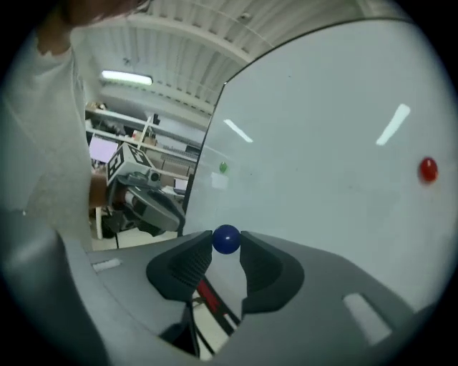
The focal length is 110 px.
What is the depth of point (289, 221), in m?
0.15
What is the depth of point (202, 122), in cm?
240.6
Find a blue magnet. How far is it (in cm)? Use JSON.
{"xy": [227, 239], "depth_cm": 8.2}
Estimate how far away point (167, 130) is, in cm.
180.5
